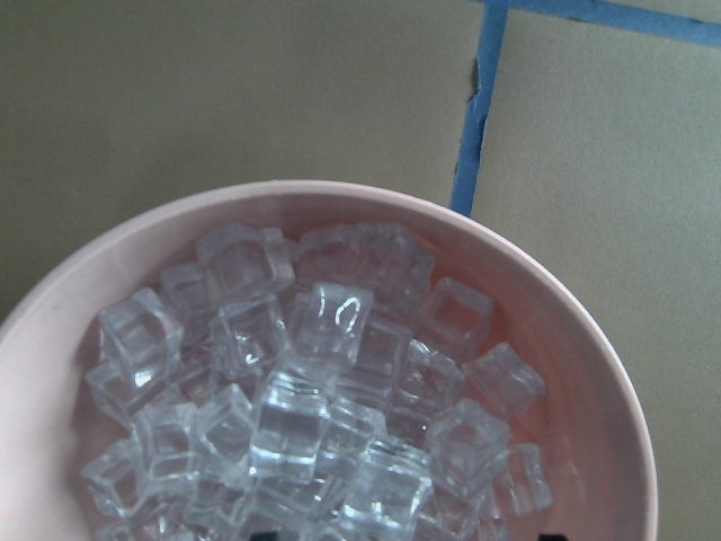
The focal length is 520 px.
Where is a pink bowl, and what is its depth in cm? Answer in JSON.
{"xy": [589, 428], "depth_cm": 17.0}
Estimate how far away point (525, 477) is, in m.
0.20
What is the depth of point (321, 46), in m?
0.23
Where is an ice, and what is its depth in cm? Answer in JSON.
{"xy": [501, 382], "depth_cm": 19.4}
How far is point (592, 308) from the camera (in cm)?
24.5
